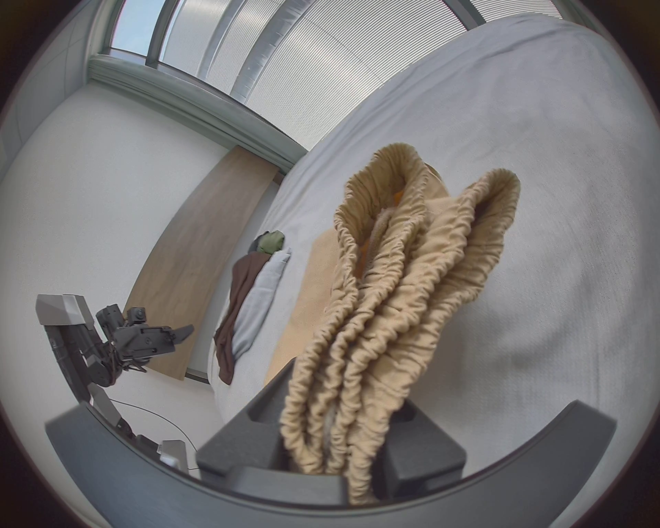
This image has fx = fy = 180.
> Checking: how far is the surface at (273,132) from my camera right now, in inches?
Estimated at 40.3 inches.
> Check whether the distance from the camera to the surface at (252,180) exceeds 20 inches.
yes
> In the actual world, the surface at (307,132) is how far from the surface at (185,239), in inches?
About 41.5 inches.
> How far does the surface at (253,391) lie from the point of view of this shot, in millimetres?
276 millimetres from the camera.
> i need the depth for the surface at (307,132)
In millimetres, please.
Looks like 1089 millimetres.
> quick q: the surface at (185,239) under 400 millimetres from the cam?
no
